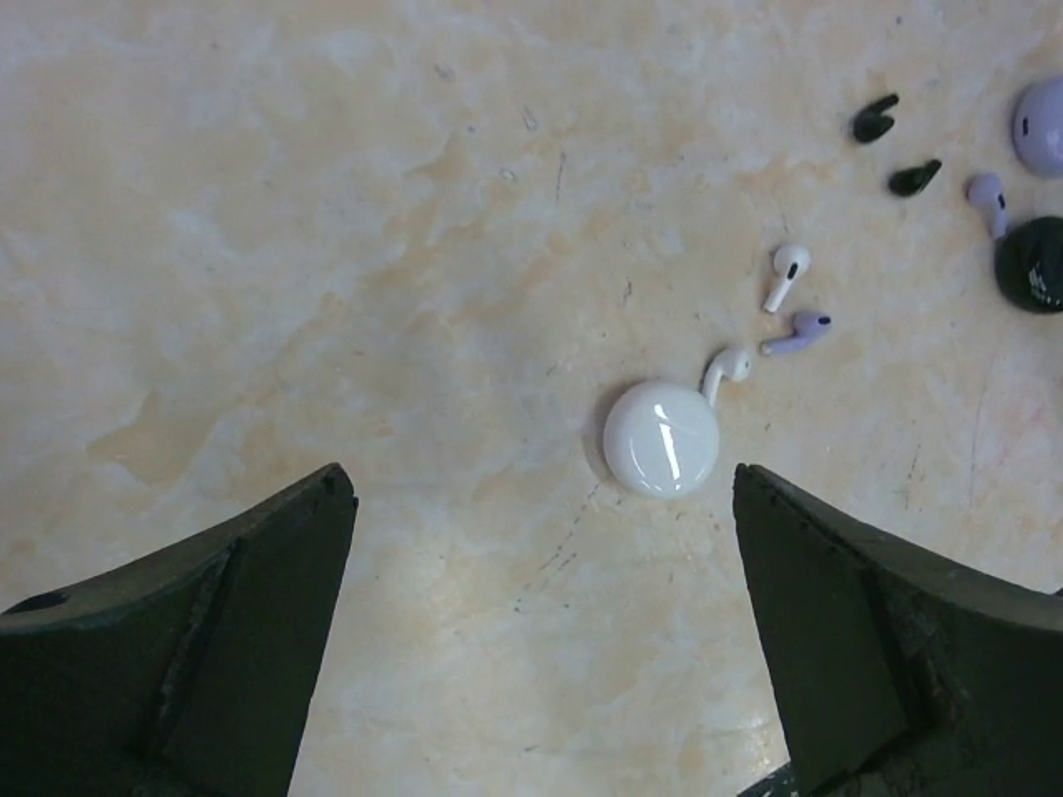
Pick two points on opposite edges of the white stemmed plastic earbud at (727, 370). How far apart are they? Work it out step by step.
Physical span ≈ 2.5 cm
Edge pixels: (703, 392), (748, 352)
Span in the image = √((748 − 703)² + (392 − 352)²) = 60 px
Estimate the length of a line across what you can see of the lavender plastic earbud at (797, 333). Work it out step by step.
Physical span ≈ 2.7 cm
Edge pixels: (771, 355), (822, 314)
Span in the image = √((822 − 771)² + (355 − 314)²) = 65 px
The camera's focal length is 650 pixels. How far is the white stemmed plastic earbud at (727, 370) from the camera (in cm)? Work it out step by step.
Distance from the camera = focal length × physical span ÷ span in the image = 650 × 2.5 ÷ 60 = 27.1 cm
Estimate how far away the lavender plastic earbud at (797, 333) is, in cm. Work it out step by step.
Distance from the camera = focal length × physical span ÷ span in the image = 650 × 2.7 ÷ 65 = 27.0 cm
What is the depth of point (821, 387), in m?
0.302
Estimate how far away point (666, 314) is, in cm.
28.1
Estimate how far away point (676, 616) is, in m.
0.285
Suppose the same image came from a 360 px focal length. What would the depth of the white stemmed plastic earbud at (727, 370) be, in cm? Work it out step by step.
Distance from the camera = focal length × physical span ÷ span in the image = 360 × 2.5 ÷ 60 = 15.0 cm
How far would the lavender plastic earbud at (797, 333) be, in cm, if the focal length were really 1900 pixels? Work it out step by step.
Distance from the camera = focal length × physical span ÷ span in the image = 1900 × 2.7 ÷ 65 = 78.9 cm
